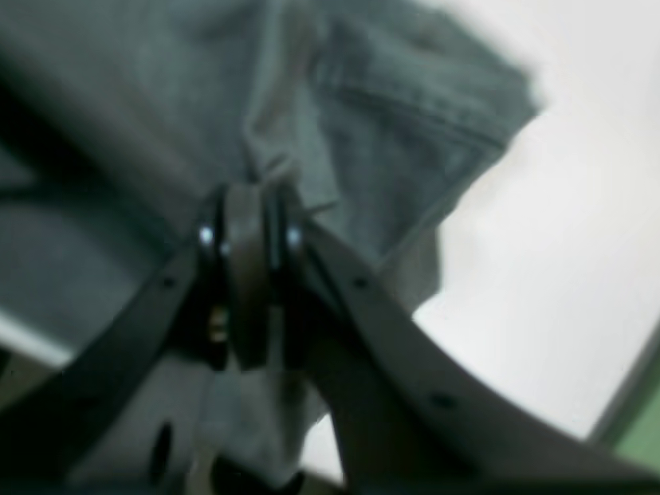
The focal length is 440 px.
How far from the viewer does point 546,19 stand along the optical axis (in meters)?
0.21

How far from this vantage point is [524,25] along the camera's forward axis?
202 millimetres

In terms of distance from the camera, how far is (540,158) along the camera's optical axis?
0.21 m

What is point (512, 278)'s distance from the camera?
0.22 metres

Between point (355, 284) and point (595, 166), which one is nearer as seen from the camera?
point (355, 284)

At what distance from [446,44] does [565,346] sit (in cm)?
15.8

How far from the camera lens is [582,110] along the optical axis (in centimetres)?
22.0

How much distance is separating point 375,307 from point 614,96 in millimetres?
210

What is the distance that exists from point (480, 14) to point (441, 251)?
10.1cm

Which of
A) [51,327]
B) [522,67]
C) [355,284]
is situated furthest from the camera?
[522,67]

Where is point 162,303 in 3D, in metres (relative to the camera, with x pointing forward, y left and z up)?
(0.075, 0.030, -0.010)

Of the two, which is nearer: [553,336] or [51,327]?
[51,327]

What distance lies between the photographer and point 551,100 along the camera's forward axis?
0.697 feet

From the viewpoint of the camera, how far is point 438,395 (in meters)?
0.06

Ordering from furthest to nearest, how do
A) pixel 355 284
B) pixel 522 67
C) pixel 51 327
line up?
pixel 522 67 → pixel 51 327 → pixel 355 284

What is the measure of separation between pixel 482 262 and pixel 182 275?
16.2 cm

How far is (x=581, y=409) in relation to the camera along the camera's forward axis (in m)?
0.25

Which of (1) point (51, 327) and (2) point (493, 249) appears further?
(2) point (493, 249)

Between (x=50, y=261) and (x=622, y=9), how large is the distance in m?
0.27

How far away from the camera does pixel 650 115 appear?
0.23 meters

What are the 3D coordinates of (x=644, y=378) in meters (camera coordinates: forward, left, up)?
(0.257, -0.165, -0.070)

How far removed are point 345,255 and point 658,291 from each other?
232 mm

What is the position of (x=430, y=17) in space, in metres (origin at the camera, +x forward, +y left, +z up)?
(0.182, -0.039, 0.092)
